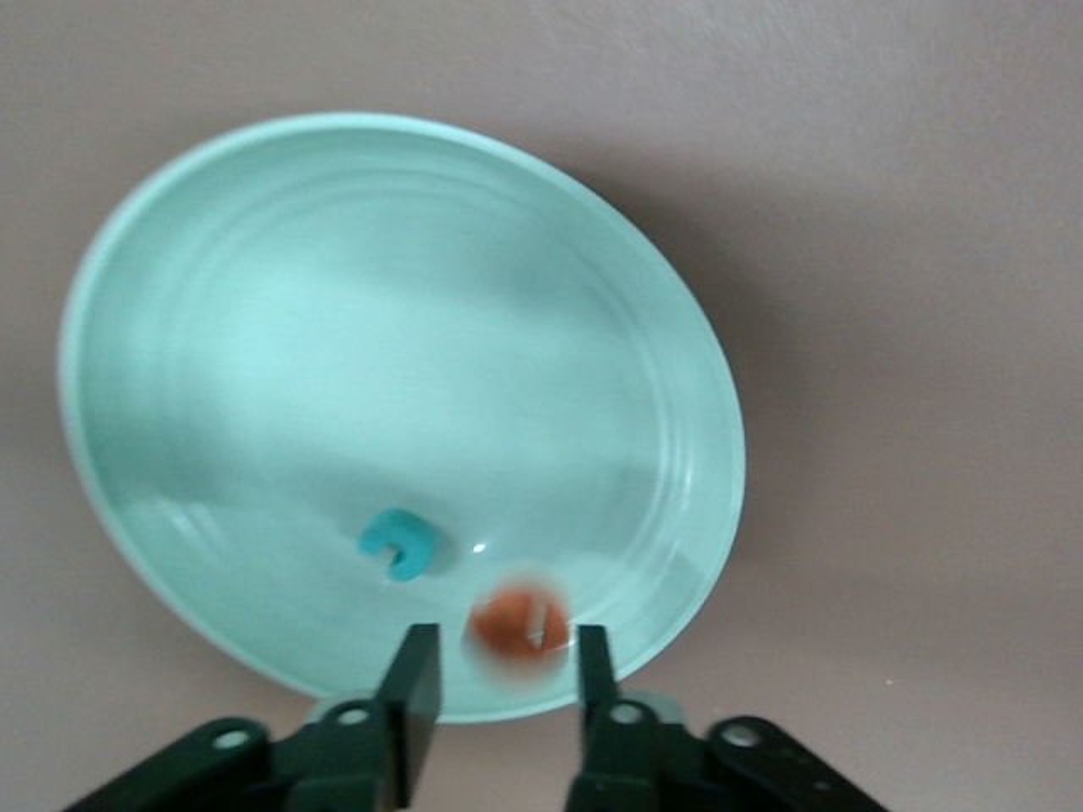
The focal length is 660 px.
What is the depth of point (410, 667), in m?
0.138
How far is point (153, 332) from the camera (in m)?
0.192
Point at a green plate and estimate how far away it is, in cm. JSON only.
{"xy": [373, 320], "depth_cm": 19.5}
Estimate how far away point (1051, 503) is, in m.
0.204
